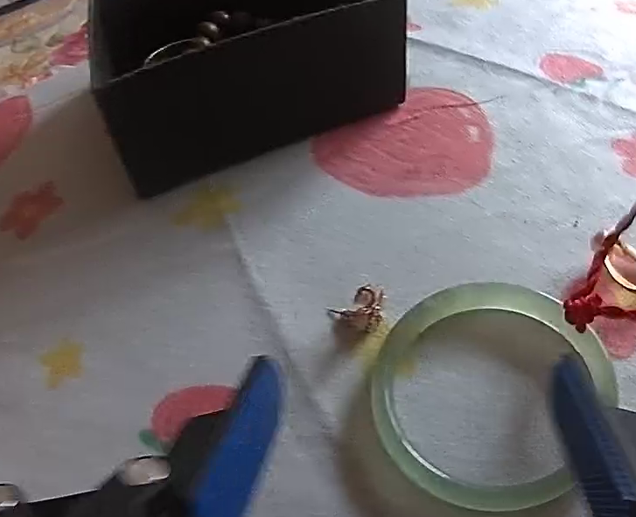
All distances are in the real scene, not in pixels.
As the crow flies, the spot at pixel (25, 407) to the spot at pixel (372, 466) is 119mm.
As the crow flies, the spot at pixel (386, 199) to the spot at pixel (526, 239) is 54mm.
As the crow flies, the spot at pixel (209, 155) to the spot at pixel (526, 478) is 166mm.
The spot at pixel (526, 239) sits 181mm from the camera.
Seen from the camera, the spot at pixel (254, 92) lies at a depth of 202mm.
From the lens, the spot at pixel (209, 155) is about 215mm away.
